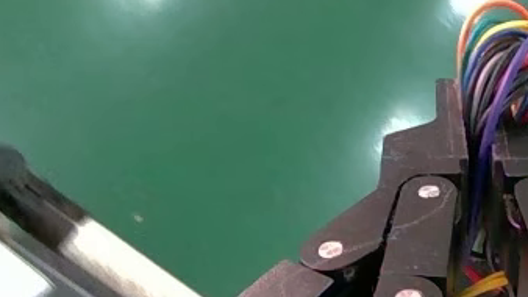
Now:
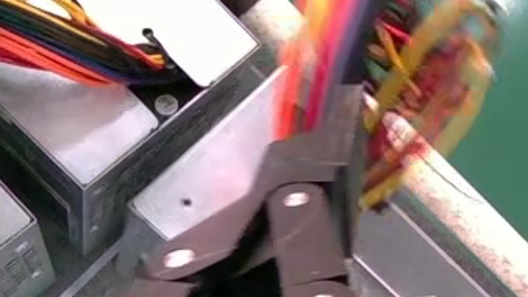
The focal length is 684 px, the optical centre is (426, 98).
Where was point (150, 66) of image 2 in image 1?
out of view
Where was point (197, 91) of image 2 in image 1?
out of view
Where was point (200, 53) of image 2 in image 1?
out of view
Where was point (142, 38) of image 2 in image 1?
out of view
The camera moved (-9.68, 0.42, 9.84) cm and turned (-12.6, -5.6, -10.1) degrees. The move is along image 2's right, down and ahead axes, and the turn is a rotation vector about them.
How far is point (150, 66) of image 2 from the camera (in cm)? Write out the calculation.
Same point in image 1: out of view, so can't triangulate
Estimated depth ≈ 24.8 cm
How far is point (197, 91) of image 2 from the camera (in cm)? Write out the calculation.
Same point in image 1: out of view, so can't triangulate
Estimated depth ≈ 26.6 cm
